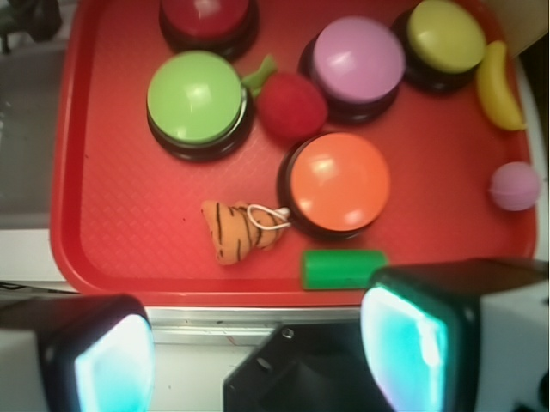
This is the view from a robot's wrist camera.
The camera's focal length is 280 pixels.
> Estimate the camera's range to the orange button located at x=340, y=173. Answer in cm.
Its depth is about 20.2 cm.
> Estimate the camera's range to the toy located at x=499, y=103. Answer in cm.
Its depth is about 23.4 cm.
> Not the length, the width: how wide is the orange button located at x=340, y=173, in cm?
7.2 cm
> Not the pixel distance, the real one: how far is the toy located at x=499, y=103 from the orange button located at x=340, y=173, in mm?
My estimate is 175 mm.
